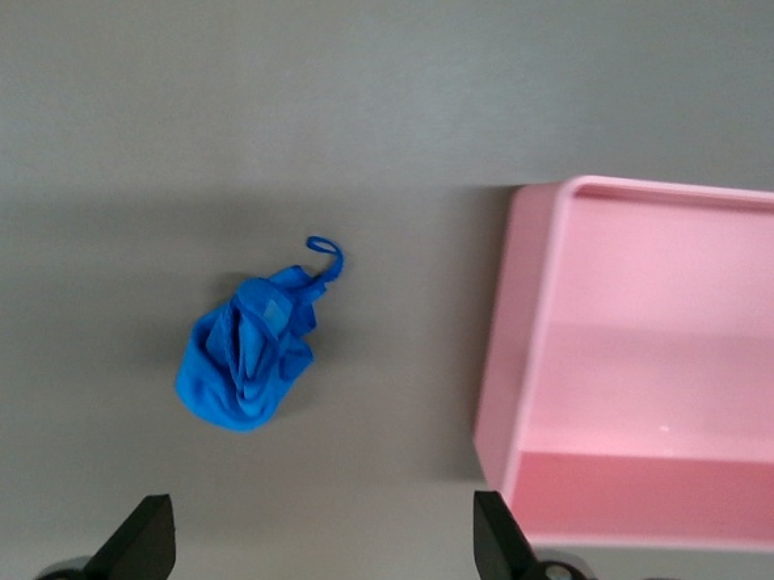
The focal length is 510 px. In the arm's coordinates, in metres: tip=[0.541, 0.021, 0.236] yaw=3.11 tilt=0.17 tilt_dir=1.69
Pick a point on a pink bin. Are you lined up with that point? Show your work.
Pink bin: at (623, 432)
Spot straight below the gripper: (332, 311)
Offset right in the picture ≈ 0.248 m
Offset up in the picture ≈ -0.113 m
Picture right, in the arm's axes = (cos(yaw), sin(yaw)) = (cos(3.11), sin(3.11)) = (-1.000, 0.032)
Picture up, in the arm's axes = (-sin(yaw), cos(yaw)) = (-0.032, -1.000)
Move = offset right × picture right + offset up × picture up = 0.248 × (-1.000, 0.032) + (-0.113) × (-0.032, -1.000) = (-0.244, 0.121) m
Goal = tip + move = (0.541, 0.021) + (-0.244, 0.121) = (0.297, 0.142) m
Distance to move = √((-0.244)² + 0.121²) = 0.272 m
Lined up (within 0.02 m)? 0.272 ≥ 0.02, so no
